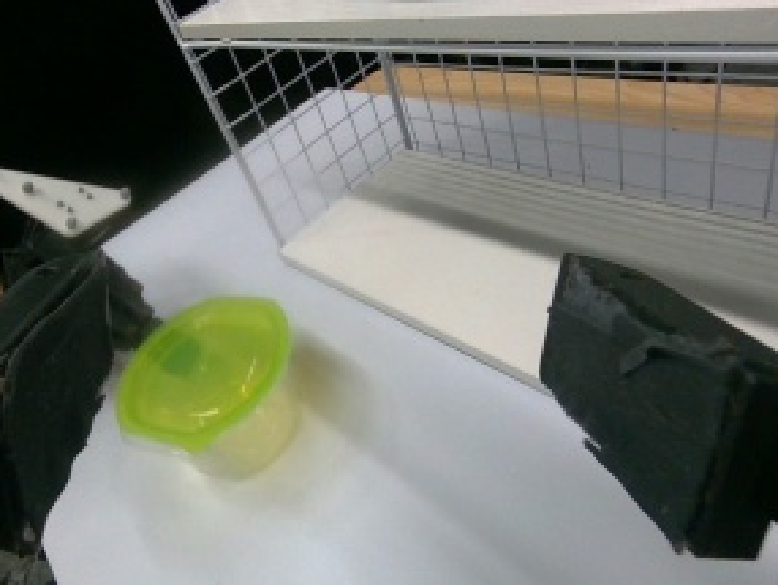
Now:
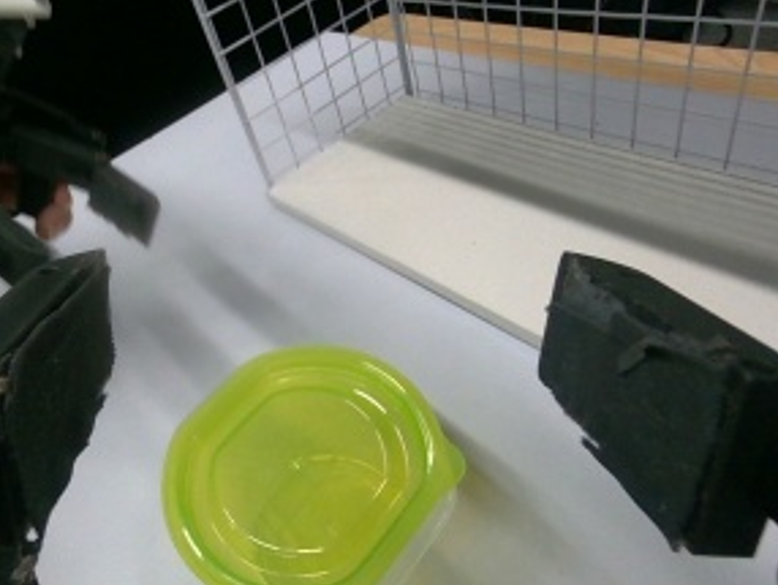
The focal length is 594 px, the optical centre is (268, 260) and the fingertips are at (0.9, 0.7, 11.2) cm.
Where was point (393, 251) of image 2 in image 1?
[400, 302]
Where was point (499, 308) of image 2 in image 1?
[500, 353]
